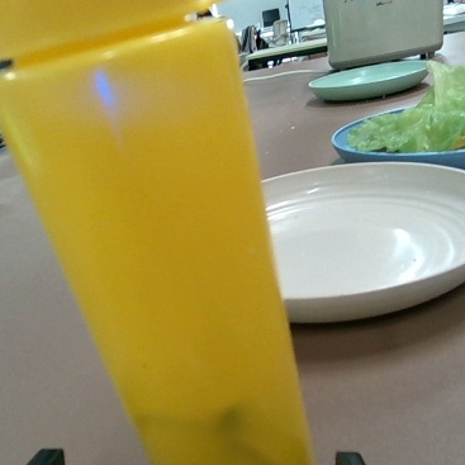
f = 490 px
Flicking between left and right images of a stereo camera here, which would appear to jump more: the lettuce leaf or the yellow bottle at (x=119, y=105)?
the yellow bottle

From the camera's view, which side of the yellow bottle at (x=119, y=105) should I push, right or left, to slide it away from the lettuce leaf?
right

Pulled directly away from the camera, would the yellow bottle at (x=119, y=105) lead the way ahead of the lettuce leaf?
no

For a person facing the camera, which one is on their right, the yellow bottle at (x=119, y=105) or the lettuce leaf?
the yellow bottle

